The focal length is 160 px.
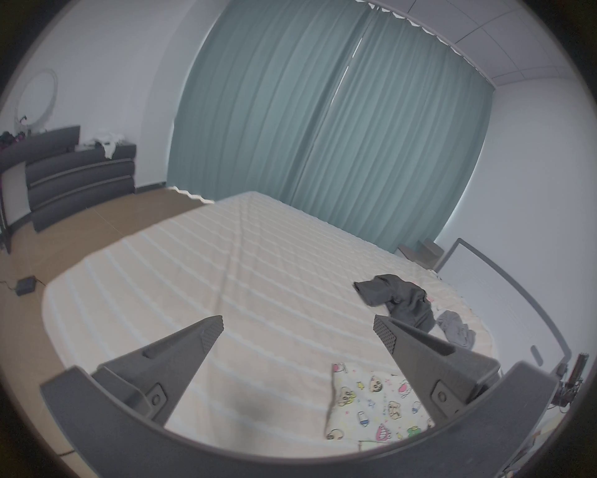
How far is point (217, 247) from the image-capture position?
57.9 cm

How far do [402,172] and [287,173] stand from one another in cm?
113.4

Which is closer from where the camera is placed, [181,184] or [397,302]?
[397,302]

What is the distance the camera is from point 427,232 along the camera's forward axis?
5.142ft

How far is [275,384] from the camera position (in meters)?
0.258

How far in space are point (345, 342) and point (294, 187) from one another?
1.389m

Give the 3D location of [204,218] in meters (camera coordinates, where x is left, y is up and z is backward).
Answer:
(0.456, 0.101, -0.712)

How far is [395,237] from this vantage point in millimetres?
1618

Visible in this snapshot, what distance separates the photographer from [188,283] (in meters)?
0.395

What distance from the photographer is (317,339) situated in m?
0.405

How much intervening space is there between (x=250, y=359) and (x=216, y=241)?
0.462 m

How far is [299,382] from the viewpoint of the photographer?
0.277m

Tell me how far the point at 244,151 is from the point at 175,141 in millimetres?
1001

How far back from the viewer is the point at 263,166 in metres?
1.489

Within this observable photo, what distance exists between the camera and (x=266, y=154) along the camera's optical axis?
1.437 meters

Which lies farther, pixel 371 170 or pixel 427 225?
pixel 427 225

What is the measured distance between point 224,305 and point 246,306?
6.0cm

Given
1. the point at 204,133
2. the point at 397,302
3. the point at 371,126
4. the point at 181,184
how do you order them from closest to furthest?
the point at 397,302, the point at 371,126, the point at 204,133, the point at 181,184

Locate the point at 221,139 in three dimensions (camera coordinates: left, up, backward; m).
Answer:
(0.798, 1.035, -1.421)

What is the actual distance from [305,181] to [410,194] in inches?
42.61

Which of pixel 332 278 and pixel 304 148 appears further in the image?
pixel 304 148

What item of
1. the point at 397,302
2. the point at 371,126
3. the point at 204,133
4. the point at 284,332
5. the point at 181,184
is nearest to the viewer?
the point at 284,332

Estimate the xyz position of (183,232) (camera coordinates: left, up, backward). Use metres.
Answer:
(0.463, 0.027, -0.567)
